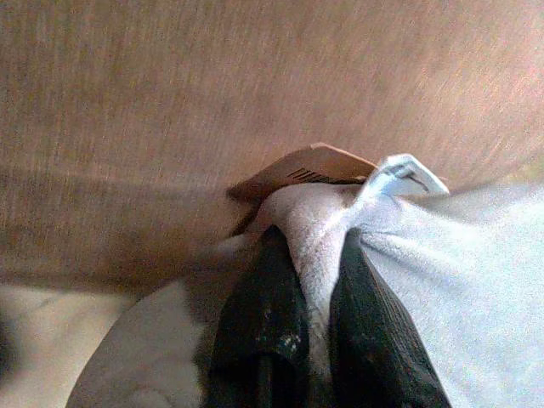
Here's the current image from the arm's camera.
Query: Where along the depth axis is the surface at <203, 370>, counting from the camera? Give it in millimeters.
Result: Maybe 66 mm.
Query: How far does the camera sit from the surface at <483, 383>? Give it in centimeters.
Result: 10.3 cm, roughly.
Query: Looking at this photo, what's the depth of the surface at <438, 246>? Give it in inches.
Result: That's 4.1 in.
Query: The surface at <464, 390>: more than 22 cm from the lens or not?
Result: Nope.
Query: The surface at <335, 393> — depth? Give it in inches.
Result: Depth: 2.5 in.
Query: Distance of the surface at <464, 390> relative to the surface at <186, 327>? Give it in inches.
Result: I get 3.3 in.
